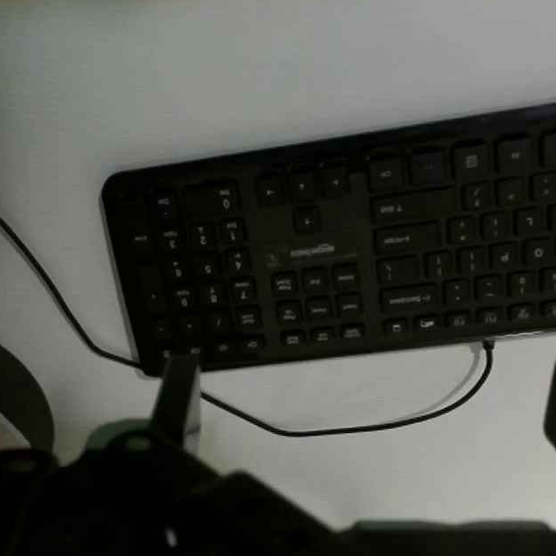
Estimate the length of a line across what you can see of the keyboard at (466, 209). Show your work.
True span: about 13.2 cm
Edge pixels: (453, 120), (486, 336)
Apparent span = sqrt((486 - 453)^2 + (336 - 120)^2) = 219 px
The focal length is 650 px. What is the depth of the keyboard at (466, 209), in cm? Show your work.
Depth = focal length * true span / apparent span = 650 * 13.2 / 219 = 39.2 cm
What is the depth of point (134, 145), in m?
0.39
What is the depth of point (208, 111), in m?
0.38
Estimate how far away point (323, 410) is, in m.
0.46
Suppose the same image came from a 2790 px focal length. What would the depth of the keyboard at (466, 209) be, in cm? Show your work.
Depth = focal length * true span / apparent span = 2790 * 13.2 / 219 = 168.2 cm
